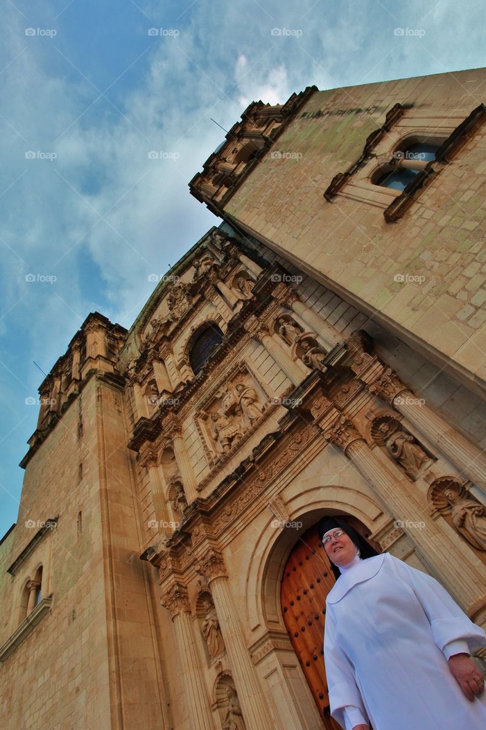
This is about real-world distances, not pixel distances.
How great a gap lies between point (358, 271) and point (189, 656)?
7.09m

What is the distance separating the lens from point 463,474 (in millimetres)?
5425

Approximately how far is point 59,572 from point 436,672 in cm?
1044

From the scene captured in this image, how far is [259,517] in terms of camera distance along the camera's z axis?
27.3ft

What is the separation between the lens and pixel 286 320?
9964 mm

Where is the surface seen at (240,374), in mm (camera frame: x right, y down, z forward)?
(-61, 224, 11054)

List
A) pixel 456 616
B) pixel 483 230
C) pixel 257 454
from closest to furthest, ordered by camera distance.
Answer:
1. pixel 456 616
2. pixel 483 230
3. pixel 257 454

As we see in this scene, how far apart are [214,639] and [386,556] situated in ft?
19.1

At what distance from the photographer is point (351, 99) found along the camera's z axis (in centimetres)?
1003

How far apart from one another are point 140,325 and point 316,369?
11660mm

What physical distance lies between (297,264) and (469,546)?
541cm

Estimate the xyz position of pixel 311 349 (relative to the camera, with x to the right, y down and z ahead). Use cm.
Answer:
(133, -30, 878)

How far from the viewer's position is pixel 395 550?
5891mm

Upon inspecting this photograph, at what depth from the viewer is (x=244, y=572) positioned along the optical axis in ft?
26.1

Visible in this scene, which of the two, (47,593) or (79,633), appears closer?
(79,633)

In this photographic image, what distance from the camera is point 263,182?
11.5 metres

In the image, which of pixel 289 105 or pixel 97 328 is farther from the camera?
pixel 97 328

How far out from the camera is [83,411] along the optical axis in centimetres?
1476

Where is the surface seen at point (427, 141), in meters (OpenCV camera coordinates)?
(3.11, -3.77, 7.59)

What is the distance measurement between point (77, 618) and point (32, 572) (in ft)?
12.6

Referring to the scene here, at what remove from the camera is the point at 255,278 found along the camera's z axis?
1227cm

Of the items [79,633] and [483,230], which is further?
[79,633]

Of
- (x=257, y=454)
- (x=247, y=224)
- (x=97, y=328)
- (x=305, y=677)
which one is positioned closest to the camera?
(x=305, y=677)
